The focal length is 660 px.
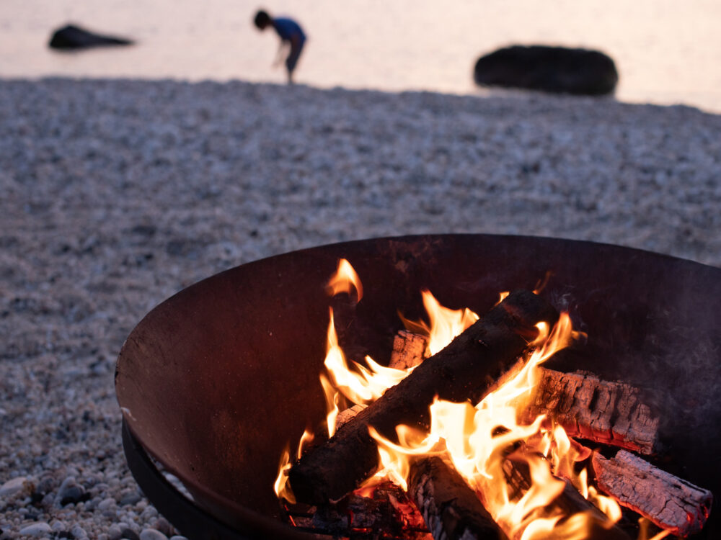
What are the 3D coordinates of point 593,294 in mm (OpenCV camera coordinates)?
(749, 78, 2107)

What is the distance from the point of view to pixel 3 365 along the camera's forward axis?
135 inches

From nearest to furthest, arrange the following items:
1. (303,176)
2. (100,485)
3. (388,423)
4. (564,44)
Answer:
(388,423), (100,485), (303,176), (564,44)

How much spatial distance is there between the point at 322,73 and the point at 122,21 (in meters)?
11.4

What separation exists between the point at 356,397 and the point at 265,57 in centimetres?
1314

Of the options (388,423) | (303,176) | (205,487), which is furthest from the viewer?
(303,176)

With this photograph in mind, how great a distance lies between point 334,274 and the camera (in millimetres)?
2119

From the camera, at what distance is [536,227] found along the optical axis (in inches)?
197

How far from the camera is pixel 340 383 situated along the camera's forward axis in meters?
2.05

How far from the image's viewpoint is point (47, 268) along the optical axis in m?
4.48

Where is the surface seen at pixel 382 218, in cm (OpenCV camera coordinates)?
(17, -41, 520)

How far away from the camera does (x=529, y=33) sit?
650 inches

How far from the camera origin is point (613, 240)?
4777 millimetres

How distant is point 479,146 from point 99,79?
558 centimetres

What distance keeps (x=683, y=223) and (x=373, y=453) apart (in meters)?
4.27

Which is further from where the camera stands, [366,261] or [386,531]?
[366,261]

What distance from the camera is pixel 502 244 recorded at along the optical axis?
2.16m

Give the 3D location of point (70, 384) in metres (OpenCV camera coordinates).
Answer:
(-1.47, 0.58, 3.33)

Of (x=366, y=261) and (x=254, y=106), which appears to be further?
(x=254, y=106)

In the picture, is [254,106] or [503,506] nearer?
[503,506]

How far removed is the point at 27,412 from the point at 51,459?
43cm

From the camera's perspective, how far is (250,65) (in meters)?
13.0

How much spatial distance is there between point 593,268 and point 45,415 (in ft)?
8.29
